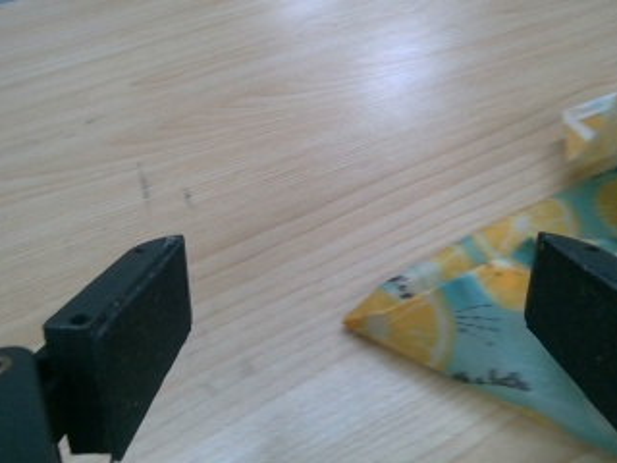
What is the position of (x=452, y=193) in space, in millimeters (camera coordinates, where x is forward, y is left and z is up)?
(213, -74, 19)

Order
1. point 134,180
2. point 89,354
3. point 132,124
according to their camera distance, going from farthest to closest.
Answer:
point 132,124 → point 134,180 → point 89,354

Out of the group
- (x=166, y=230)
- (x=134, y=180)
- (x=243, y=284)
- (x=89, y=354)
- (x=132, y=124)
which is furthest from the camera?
(x=132, y=124)

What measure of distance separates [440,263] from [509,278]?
35mm

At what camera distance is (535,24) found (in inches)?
11.74

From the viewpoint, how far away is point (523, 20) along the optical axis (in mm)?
302

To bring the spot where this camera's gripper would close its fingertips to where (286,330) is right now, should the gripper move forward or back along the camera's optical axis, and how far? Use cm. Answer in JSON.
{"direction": "forward", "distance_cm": 6.5}

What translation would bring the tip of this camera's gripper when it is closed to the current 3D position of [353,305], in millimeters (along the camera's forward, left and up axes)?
(69, -8, -30)

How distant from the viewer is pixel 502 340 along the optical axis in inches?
5.67

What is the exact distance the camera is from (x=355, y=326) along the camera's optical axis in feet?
0.553

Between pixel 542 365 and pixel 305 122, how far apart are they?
0.584 ft

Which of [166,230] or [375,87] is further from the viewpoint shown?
[375,87]

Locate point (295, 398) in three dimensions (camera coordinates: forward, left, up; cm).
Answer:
(16.0, 0.5, -6.4)

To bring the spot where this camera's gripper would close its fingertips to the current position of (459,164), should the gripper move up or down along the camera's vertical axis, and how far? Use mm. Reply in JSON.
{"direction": "up", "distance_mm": 38}

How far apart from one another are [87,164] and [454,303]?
8.42 inches

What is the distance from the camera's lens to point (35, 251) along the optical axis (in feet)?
0.690

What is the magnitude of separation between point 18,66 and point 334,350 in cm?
31.7

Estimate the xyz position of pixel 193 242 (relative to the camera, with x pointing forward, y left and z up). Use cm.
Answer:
(20.7, 5.6, -0.5)

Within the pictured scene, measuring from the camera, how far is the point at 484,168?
0.222m

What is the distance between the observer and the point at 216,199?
0.727ft

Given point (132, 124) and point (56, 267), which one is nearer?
point (56, 267)

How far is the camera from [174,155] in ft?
0.801

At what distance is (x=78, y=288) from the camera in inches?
7.71

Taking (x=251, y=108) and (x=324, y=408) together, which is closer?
(x=324, y=408)

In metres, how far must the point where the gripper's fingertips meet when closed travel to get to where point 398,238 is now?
0.094

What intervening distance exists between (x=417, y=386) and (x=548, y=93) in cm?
20.2

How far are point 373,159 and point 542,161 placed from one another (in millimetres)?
91
